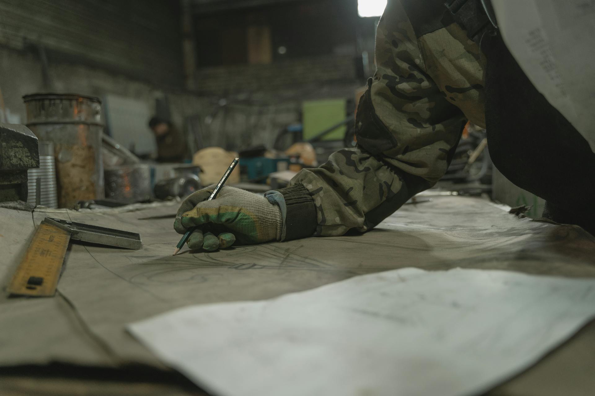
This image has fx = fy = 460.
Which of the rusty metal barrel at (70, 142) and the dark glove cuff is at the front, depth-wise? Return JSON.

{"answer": "dark glove cuff"}

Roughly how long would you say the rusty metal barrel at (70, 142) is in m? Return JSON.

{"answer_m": 0.263}

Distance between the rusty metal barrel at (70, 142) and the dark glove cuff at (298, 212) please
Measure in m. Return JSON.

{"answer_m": 0.737}

